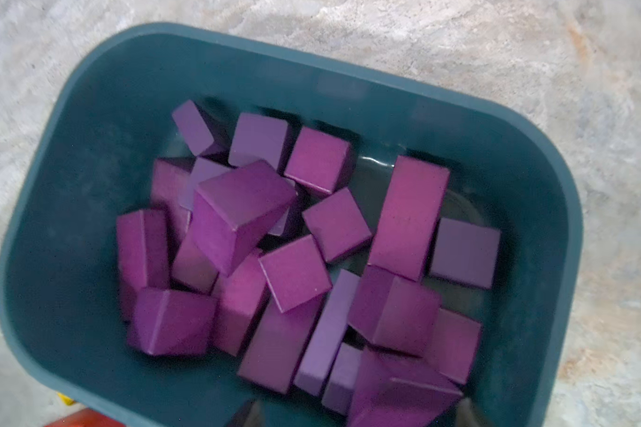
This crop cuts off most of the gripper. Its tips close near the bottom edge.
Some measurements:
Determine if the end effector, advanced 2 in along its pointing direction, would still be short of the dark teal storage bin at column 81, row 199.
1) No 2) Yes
2) Yes
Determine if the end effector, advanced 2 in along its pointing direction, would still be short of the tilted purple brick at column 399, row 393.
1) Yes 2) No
2) No
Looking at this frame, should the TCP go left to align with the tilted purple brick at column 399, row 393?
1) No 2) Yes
1) No
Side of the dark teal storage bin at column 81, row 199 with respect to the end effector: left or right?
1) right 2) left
2) left
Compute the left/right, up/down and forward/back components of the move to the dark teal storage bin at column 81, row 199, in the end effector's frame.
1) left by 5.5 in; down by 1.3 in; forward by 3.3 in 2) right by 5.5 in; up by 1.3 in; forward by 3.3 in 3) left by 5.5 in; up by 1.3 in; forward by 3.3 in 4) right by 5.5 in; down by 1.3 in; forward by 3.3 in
3) left by 5.5 in; up by 1.3 in; forward by 3.3 in
